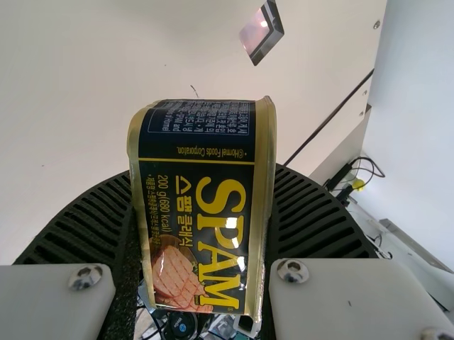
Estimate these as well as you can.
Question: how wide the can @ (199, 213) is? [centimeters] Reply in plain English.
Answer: The physical width of the can @ (199, 213) comes out to 4.5 cm.

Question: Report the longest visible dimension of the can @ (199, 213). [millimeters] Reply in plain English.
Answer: The overall length of the can @ (199, 213) works out to 87 mm.

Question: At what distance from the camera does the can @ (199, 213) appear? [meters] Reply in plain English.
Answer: The estimated depth of the can @ (199, 213) from the camera is 0.097 m.

